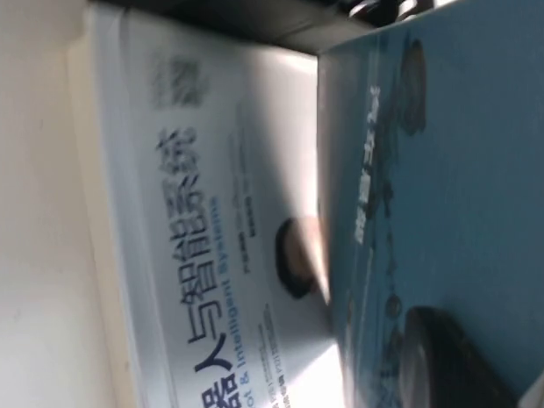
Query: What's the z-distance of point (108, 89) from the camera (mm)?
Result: 222 mm.
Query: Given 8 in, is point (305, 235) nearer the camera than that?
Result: Nope.
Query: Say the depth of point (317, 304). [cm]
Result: 33.7 cm.
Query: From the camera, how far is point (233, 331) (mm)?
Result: 272 mm.
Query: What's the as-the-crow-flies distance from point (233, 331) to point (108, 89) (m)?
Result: 0.134 m.
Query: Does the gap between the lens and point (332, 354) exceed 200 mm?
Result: Yep.
